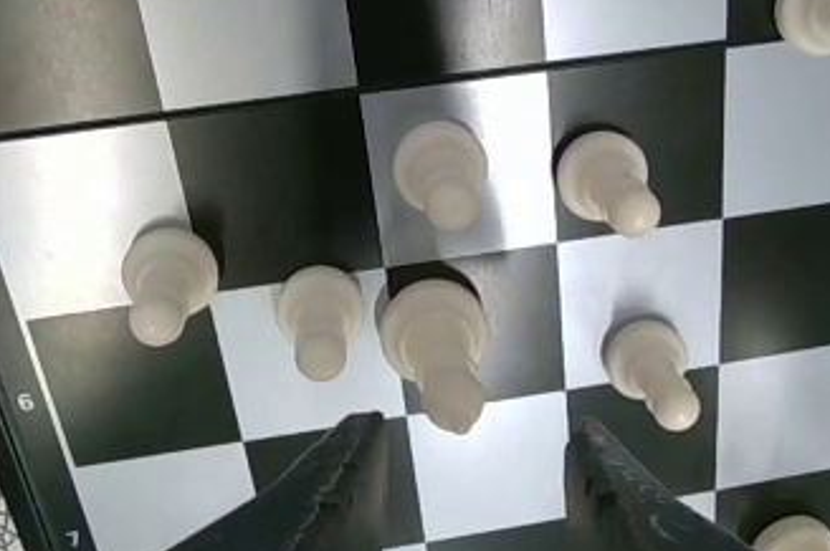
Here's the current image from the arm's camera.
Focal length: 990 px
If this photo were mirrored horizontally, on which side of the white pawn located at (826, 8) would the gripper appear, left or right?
right
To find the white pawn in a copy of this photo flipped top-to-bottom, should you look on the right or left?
right
